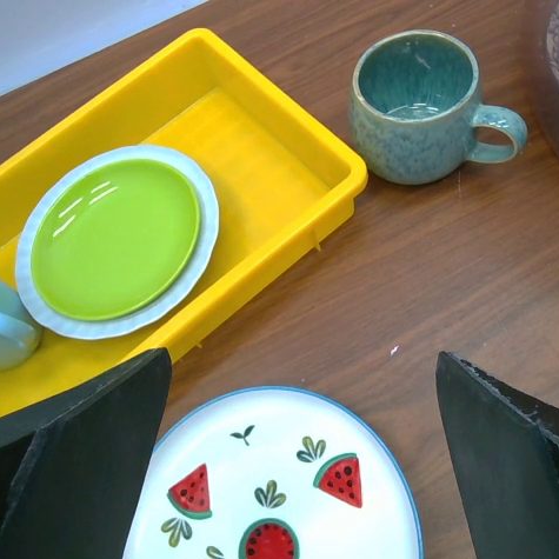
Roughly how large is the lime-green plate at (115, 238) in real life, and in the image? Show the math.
True span ≈ 14.9 cm
Edge pixels: (49, 305), (180, 174)
Apparent span = sqrt((180 - 49)^2 + (305 - 174)^2) = 185 px
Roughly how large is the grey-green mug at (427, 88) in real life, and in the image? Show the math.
True span ≈ 11.1 cm
Edge pixels: (411, 31), (450, 170)
Apparent span = sqrt((450 - 411)^2 + (170 - 31)^2) = 144 px
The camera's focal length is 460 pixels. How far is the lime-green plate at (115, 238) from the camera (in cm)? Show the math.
Distance from the camera = focal length * true span / apparent span = 460 * 14.9 / 185 = 37.0 cm
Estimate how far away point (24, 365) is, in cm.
38.6
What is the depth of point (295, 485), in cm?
31.6
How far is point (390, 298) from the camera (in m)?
0.365
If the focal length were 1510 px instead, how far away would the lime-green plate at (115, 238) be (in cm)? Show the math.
Distance from the camera = focal length * true span / apparent span = 1510 * 14.9 / 185 = 121.6 cm
